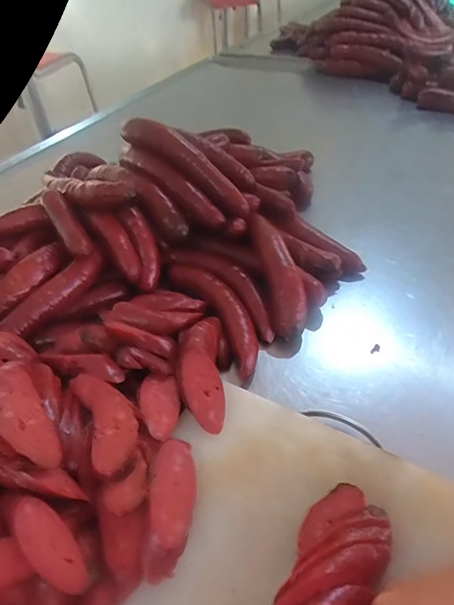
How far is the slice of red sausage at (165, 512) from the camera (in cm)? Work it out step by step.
Edge pixels: (170, 439), (158, 583)
Real size ~ 12.5 cm
Apparent size = sqrt((170 - 158)**2 + (583 - 439)**2) = 144 px
Focal length ~ 420 px
Distance = focal length * real size / apparent size = 420 * 12.5 / 144 = 36.5 cm
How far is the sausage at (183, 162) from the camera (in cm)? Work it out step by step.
Edge pixels: (128, 120), (249, 208)
Real size ~ 22.7 cm
Apparent size = sqrt((249 - 128)**2 + (208 - 120)**2) = 150 px
Distance = focal length * real size / apparent size = 420 * 22.7 / 150 = 63.6 cm
